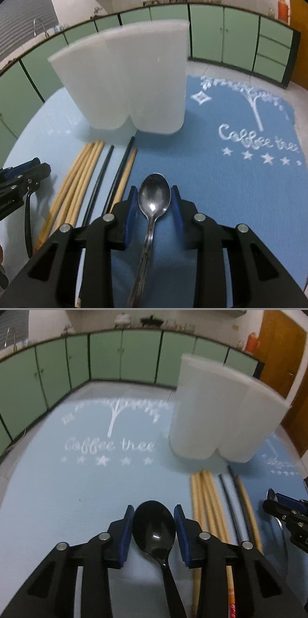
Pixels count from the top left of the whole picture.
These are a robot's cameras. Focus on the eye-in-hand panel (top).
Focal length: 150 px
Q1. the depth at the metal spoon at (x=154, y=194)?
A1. 12.1 cm

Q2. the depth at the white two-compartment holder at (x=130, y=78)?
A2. 12.1 cm

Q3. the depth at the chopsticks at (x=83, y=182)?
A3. 15.5 cm

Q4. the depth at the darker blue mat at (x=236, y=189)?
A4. 12.7 cm

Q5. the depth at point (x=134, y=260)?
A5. 10.4 cm

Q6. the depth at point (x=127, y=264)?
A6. 10.2 cm

